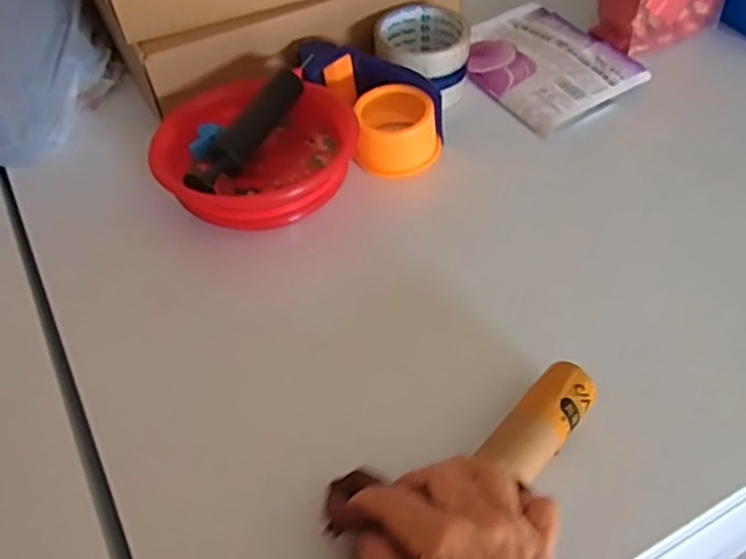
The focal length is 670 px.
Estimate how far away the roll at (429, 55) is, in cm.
62.9
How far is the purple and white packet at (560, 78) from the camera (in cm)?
66.7
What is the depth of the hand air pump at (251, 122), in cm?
55.4
